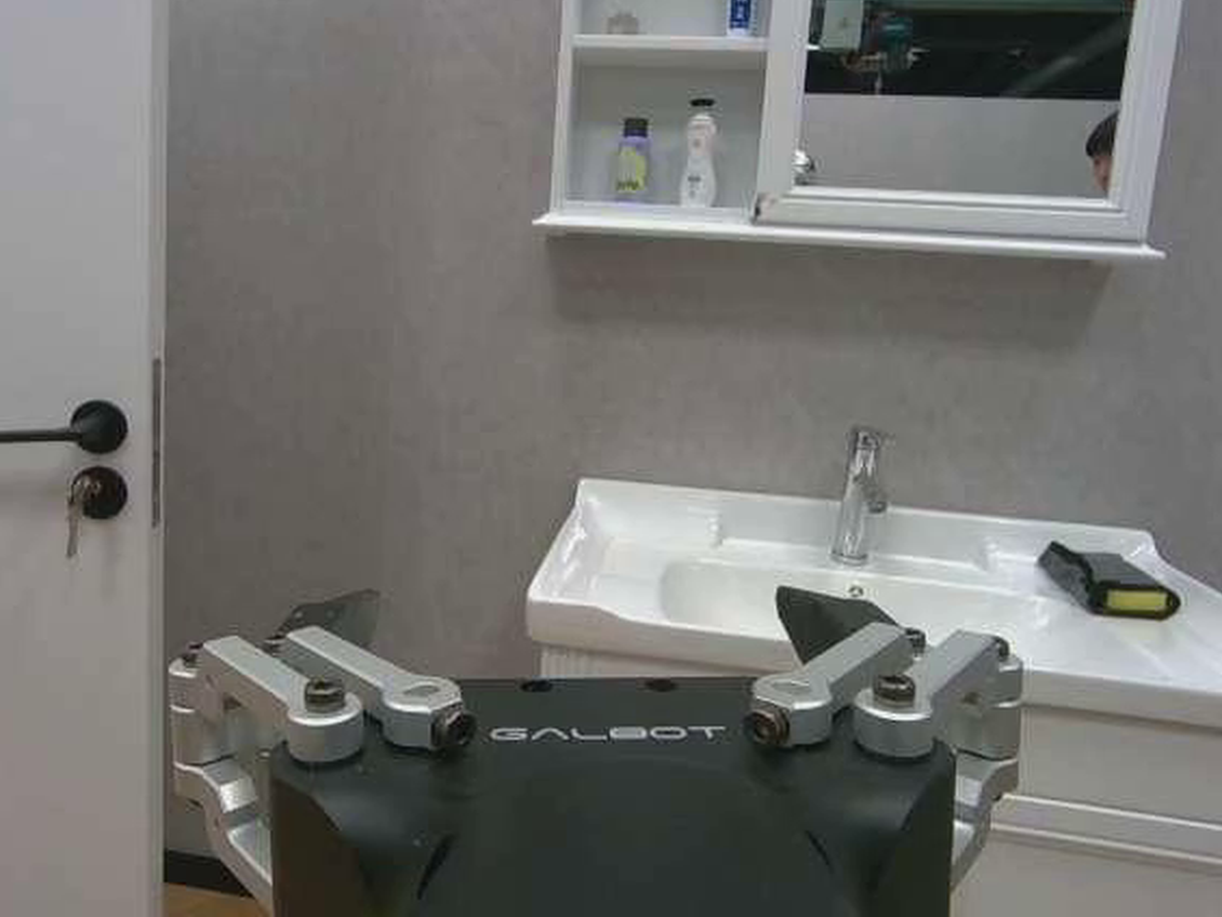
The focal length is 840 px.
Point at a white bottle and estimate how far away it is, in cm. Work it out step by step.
Position in the image: (697, 180)
Opposite edges: (699, 98), (699, 206)
Size in pixels = 206 - 98 = 108 px
True size: about 13.5 cm
Distance = focal length * true size / size in pixels = 840 * 13.5 / 108 = 105.0 cm
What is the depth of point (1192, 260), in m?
1.10
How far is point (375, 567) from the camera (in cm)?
132.2
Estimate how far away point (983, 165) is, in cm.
104.5
